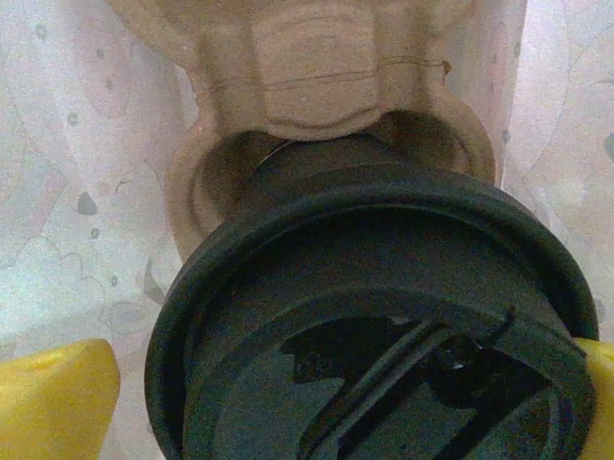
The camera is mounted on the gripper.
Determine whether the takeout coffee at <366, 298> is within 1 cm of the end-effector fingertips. No.
